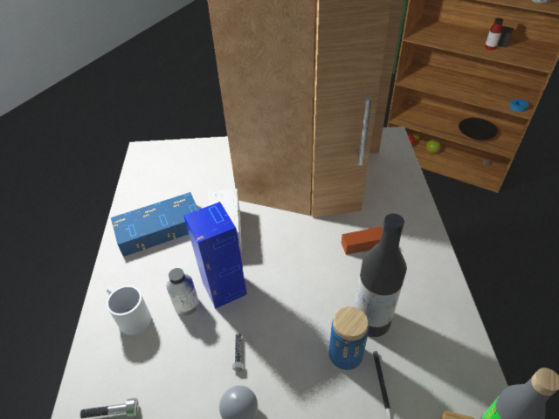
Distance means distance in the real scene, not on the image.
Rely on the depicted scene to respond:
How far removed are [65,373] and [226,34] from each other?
0.704m

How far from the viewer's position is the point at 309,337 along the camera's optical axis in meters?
0.888

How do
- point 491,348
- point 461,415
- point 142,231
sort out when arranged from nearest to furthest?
point 461,415 → point 491,348 → point 142,231

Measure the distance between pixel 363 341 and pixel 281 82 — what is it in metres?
0.499

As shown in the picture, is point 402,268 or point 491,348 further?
point 491,348

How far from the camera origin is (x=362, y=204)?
1.097 meters

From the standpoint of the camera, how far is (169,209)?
3.535ft

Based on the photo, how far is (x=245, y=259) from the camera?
1.025 metres

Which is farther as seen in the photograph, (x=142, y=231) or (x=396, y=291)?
(x=142, y=231)

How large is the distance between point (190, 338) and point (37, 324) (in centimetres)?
114.5

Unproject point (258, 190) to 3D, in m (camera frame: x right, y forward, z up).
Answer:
(-0.052, 1.104, 0.046)

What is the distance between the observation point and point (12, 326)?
5.676ft

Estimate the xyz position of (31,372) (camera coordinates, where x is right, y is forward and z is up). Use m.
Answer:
(-0.882, 1.603, -0.580)

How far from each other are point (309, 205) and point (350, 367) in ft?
1.309

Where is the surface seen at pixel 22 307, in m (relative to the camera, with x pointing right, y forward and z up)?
(-1.021, 1.788, -0.390)

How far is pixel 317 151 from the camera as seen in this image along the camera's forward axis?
95.1cm

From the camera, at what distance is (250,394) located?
75.8 cm

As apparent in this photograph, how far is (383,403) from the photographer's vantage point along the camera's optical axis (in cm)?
79.3

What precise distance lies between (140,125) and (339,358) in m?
2.149

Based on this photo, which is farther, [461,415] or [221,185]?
[221,185]

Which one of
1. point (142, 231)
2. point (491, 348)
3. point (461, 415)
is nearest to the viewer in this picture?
point (461, 415)

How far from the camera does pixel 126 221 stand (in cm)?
105.7

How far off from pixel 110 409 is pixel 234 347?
240 millimetres
